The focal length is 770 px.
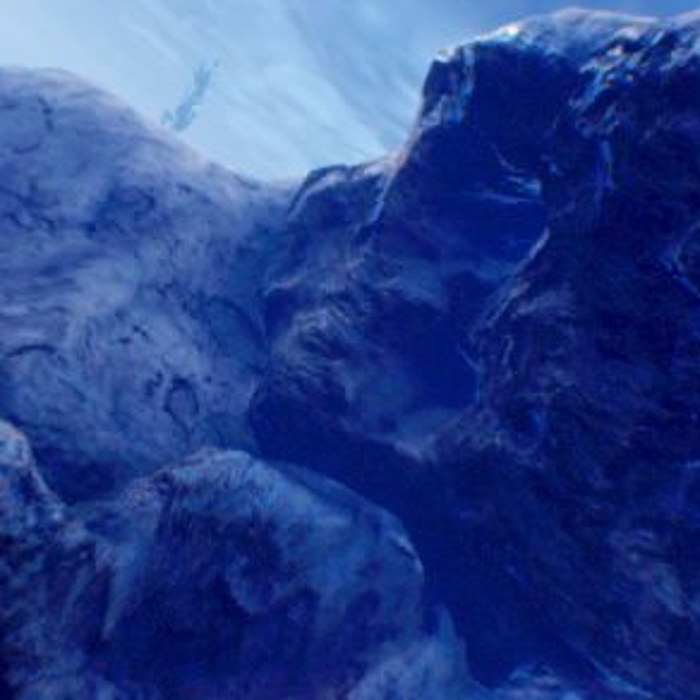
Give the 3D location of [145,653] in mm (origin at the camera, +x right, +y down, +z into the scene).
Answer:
(-1208, 1757, 4397)

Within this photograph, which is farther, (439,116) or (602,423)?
(439,116)

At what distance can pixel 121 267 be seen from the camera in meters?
5.31

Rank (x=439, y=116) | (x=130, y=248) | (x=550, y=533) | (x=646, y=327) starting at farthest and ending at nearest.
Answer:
1. (x=130, y=248)
2. (x=439, y=116)
3. (x=550, y=533)
4. (x=646, y=327)

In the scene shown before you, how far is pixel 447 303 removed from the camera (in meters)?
5.32

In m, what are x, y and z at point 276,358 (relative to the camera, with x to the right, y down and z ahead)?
(-0.54, 0.05, 5.40)

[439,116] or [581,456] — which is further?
[439,116]

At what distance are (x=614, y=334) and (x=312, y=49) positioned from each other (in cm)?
1876

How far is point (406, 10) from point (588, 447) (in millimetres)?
13893

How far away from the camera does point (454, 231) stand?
5.43 m

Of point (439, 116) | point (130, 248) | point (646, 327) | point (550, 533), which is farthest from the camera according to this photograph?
point (130, 248)

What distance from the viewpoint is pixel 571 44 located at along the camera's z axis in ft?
14.7

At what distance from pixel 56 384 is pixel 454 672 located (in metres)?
3.01

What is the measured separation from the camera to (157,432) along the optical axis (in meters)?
5.10

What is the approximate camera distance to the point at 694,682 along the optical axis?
443cm

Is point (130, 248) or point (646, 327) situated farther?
point (130, 248)

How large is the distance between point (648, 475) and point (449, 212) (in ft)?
6.84

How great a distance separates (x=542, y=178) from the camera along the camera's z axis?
4494 mm

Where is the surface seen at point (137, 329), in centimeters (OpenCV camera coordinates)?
(-152, -15, 528)

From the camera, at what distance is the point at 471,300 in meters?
5.32

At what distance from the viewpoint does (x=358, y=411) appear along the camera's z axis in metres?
5.26

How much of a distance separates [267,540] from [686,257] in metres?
2.75

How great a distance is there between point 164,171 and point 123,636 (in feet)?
11.4
